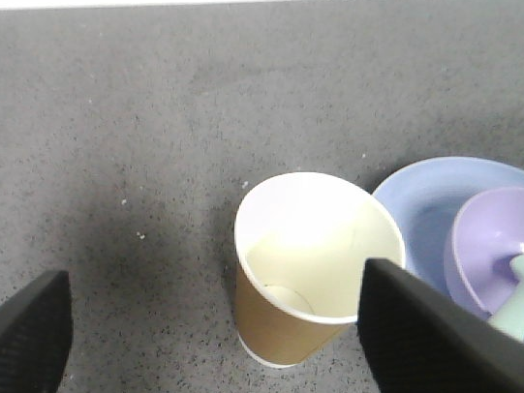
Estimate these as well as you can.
My fingers vs the pale mint-green spoon at pixel (x=510, y=318): how far apart, left to right in inches?
Answer:
Right 7.2 inches
My fingers vs the cup at pixel (x=308, y=228): how far apart, left to right in inches?
Answer:
Right 2.4 inches
in gripper-cam coordinates, is the pale mint-green spoon at pixel (x=510, y=318) an up move or a down move?
Answer:
Down
how far forward along the gripper's pointing direction is the pale mint-green spoon at pixel (x=510, y=318) relative to the finger tips
Give it in inches.
Answer:
Roughly 5.5 inches
